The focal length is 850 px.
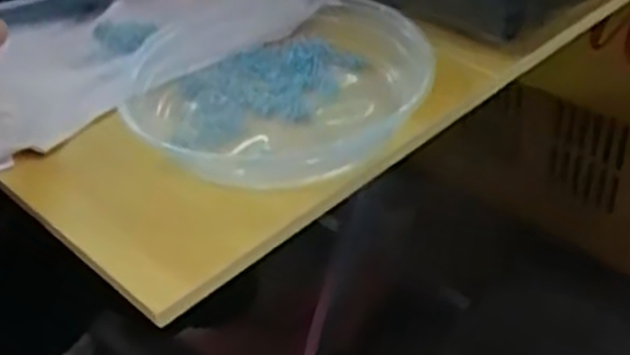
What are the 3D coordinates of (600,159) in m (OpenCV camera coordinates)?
(0.402, -0.026, 1.188)

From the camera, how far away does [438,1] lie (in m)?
0.687

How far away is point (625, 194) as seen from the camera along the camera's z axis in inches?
46.80

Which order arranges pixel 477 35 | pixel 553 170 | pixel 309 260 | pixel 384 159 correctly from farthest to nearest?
pixel 553 170 > pixel 309 260 > pixel 477 35 > pixel 384 159

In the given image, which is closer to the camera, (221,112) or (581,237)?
(221,112)

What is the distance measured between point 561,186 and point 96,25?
0.752 m

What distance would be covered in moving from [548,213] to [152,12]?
2.432 ft

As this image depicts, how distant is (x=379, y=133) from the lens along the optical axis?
592 millimetres

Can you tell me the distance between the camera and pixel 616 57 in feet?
3.183

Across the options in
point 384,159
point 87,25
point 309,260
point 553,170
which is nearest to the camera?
point 384,159

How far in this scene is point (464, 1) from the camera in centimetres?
65.8

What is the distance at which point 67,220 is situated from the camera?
612mm

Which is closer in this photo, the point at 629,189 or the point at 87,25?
the point at 87,25

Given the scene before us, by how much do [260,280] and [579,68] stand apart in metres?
0.491

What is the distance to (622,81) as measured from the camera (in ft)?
3.227

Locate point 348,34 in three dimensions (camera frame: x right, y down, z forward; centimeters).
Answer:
(2.7, -11.6, 69.2)

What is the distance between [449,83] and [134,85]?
236 millimetres

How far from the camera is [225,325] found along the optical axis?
3.844ft

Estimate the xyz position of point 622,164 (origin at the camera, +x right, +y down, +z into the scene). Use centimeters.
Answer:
(42.4, -1.8, 116.4)

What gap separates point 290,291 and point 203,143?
0.535m

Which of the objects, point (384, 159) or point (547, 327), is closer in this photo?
point (384, 159)

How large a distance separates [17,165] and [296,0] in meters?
0.282

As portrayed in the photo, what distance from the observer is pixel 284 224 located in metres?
0.561
